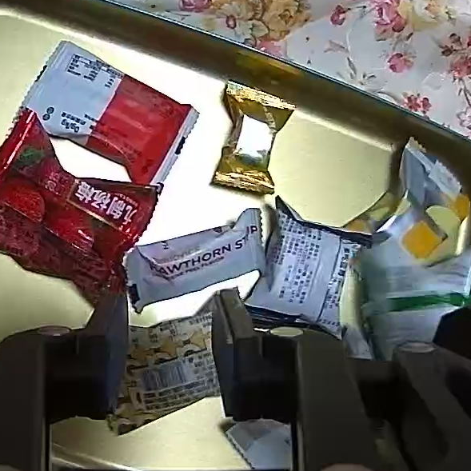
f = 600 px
If I poke the right side of the gold candy seen at [259, 115], as seen in the image, does it move closer to the red-and-white packet seen at [81, 101]? Answer: yes
Turn this picture through a half turn: is the red-and-white packet seen at [81, 101] then on the right or left of it? Answer: right
